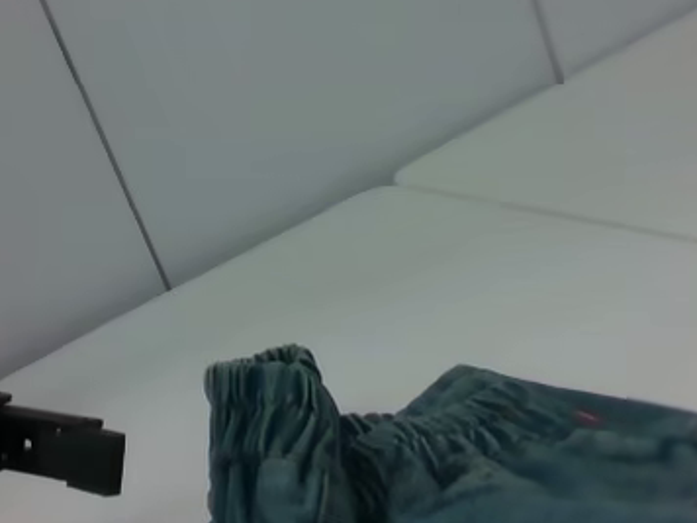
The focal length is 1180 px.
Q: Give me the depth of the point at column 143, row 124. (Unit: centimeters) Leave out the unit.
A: 89.7
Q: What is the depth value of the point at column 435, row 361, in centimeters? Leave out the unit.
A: 65.8
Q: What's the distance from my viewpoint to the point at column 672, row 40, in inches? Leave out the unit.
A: 41.3
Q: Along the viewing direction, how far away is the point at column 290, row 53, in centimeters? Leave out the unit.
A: 93.7
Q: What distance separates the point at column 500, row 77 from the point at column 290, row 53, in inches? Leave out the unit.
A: 7.9
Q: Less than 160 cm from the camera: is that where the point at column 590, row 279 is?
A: Yes.
